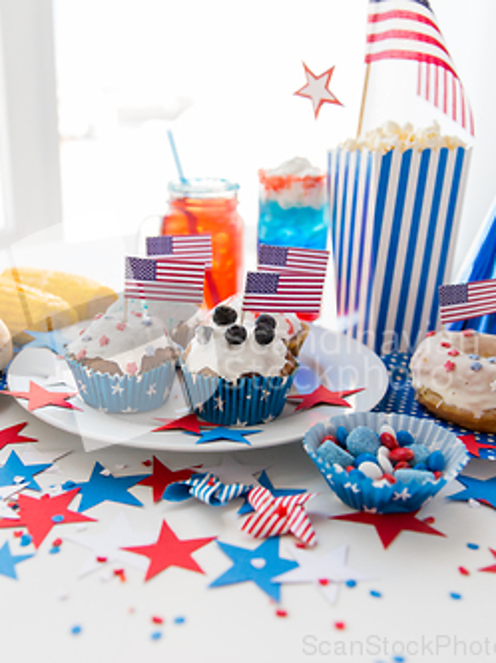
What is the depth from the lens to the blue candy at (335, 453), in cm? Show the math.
Opposite edges: (321, 443), (353, 465)
Real size parallel to the image plane ≈ 2.3 cm
Size in the image = √((353 - 321)² + (465 - 443)²) = 39 px
Focal length ≈ 920 px
Distance = focal length × real size / size in the image = 920 × 2.3 / 39 = 54.3 cm
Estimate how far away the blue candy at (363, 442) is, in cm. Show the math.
Opposite edges: (345, 441), (380, 441)
Real size parallel to the image plane ≈ 2.1 cm
Size in the image = 380 - 345 = 35 px
Distance = focal length × real size / size in the image = 920 × 2.1 / 35 = 55.2 cm
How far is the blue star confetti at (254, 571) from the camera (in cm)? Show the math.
Opposite edges: (209, 586), (298, 566)
Real size parallel to the image plane ≈ 5.0 cm
Size in the image = √((298 - 209)² + (586 - 566)²) = 91 px
Distance = focal length × real size / size in the image = 920 × 5.0 / 91 = 50.5 cm
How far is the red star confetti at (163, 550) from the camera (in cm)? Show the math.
Opposite edges: (123, 547), (215, 537)
Real size parallel to the image plane ≈ 5.2 cm
Size in the image = √((215 - 123)² + (547 - 537)²) = 93 px
Distance = focal length × real size / size in the image = 920 × 5.2 / 93 = 51.4 cm
